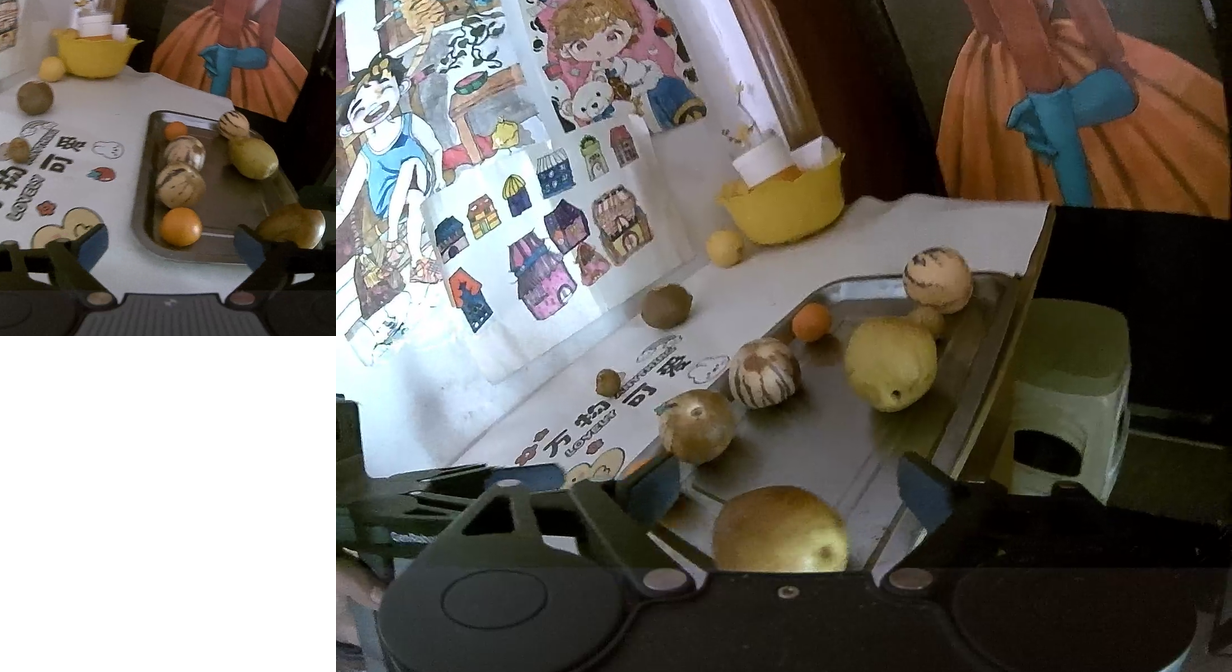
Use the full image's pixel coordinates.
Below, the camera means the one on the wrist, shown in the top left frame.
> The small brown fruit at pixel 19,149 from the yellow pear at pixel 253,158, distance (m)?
0.279 metres.
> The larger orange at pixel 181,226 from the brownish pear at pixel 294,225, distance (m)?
0.103 metres.
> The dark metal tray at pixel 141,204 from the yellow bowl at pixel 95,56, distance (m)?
0.383 metres.
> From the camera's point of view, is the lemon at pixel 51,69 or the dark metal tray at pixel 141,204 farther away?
The lemon.
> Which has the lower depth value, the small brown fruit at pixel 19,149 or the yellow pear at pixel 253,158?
The small brown fruit.
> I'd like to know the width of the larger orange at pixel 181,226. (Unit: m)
0.035 metres.
